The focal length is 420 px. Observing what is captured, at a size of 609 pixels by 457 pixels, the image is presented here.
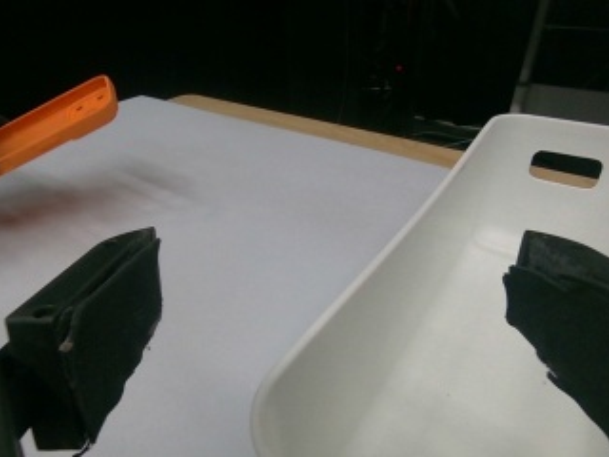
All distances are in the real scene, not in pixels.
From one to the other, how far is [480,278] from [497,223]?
56 mm

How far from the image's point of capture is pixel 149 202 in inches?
15.00

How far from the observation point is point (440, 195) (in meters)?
0.196

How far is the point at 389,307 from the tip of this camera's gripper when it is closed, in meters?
0.078

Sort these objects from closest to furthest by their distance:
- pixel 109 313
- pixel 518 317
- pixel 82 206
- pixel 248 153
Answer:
pixel 109 313, pixel 518 317, pixel 82 206, pixel 248 153

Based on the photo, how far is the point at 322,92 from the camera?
1582 millimetres

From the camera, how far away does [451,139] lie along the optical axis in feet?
6.557

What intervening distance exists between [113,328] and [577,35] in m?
1.975

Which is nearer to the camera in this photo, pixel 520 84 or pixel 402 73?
pixel 520 84

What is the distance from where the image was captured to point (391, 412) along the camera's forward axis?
0.669ft

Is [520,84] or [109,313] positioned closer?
[109,313]

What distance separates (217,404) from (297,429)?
93 millimetres

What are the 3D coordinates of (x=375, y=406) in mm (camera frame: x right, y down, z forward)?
(35, 88, 205)

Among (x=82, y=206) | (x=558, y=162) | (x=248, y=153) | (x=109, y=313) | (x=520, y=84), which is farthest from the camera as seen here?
(x=558, y=162)

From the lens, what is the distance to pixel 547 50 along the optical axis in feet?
5.365

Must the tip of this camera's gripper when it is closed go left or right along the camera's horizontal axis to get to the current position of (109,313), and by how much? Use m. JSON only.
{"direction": "left", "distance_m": 0.040}

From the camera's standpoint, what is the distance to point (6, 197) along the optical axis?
395mm

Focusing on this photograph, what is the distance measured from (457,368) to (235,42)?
1.588 metres

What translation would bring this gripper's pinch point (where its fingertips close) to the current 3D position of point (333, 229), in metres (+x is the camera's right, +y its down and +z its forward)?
(0.018, -0.006, 0.226)

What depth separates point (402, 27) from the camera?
74.67 inches

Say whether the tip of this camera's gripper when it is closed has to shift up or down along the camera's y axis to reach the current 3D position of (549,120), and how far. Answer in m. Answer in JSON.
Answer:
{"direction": "up", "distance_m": 0.075}

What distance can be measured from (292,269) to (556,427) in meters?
0.175

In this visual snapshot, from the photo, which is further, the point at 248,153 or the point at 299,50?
the point at 299,50

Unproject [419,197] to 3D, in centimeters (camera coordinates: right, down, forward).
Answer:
(10.5, -2.9, 38.1)

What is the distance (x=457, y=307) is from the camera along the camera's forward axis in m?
0.262

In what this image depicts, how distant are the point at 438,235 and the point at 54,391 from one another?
0.193 metres

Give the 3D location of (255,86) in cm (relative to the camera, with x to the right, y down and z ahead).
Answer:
(-19.7, -57.0, 165.4)
